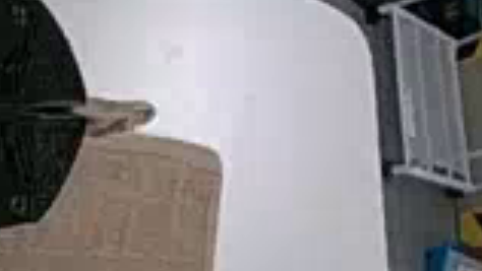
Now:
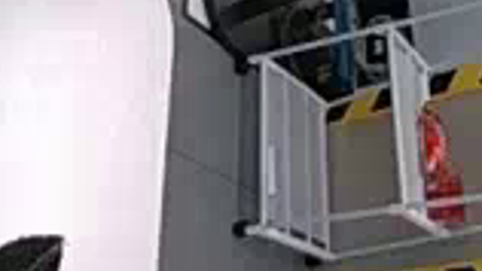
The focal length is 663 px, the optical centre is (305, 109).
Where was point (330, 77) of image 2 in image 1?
[458, 15]
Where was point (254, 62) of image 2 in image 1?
[385, 11]
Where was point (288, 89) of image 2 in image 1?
[419, 35]
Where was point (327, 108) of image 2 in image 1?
[457, 46]
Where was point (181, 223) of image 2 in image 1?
hidden
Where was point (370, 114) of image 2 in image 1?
out of view
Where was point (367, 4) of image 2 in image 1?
out of view
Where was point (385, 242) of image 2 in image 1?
out of view
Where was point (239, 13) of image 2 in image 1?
out of view
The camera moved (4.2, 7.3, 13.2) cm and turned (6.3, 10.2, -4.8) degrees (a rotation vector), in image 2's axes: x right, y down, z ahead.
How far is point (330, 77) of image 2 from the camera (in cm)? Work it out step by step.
Match in image 1: (458, 15)
Lens distortion: small
Corrected for the turn = (458, 15) rotated by (-6.3, -10.2, 4.8) degrees = (341, 98)
Shift in y = 98 − 77 = 21 px
Pixels from centre = 98 − 109 = -11 px
Depth = (focal length × move down − pixels from centre × move ahead) / shift = (663 × 7.3 − (-11) × 13.2) / 21 = (4839.9 − (-145.2)) / 21 = 4985.1 / 21 = 237.4 cm
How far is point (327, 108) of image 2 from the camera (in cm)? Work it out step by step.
Match in image 1: (457, 46)
Lens distortion: small
Corrected for the turn = (457, 46) rotated by (-6.3, -10.2, 4.8) degrees = (338, 128)
Shift in y = 128 − 108 = 20 px
Pixels from centre = 128 − 109 = 19 px
Depth = (focal length × move down − pixels from centre × move ahead) / shift = (663 × 7.3 − 19 × 13.2) / 20 = (4839.9 − 250.8) / 20 = 4589.1 / 20 = 229.5 cm
